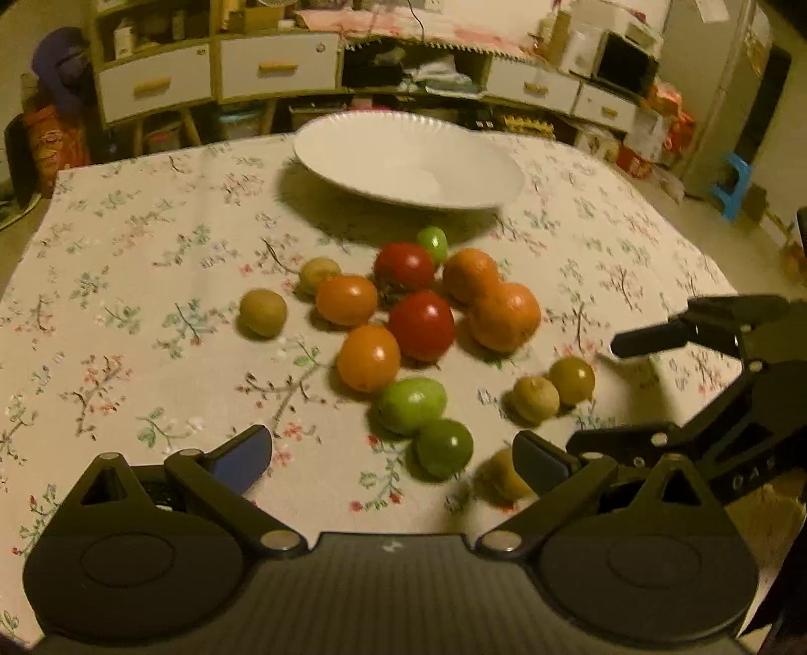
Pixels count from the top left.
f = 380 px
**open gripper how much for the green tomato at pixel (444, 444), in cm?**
It measures about 2.6 cm.

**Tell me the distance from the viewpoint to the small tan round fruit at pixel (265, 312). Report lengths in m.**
That's 0.197 m.

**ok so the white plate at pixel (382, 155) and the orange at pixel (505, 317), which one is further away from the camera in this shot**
The white plate, by depth.

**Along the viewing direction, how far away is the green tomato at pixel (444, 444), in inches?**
Approximately 6.3 in.

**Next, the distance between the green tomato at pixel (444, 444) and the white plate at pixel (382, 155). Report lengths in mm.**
I get 304 mm.

